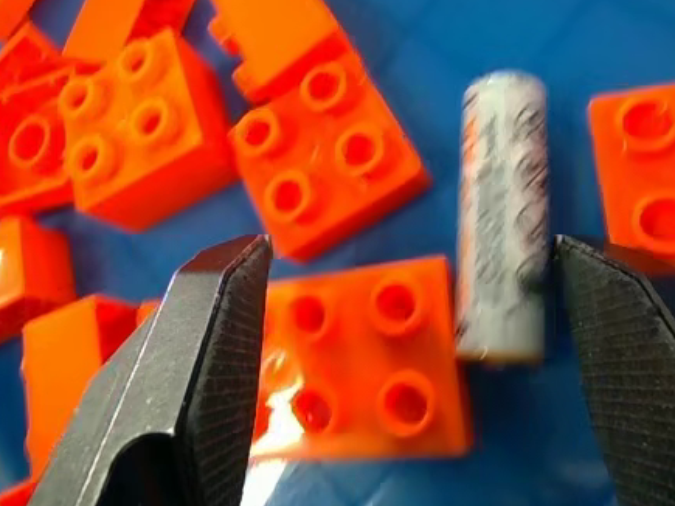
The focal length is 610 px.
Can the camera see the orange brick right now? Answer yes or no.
Yes
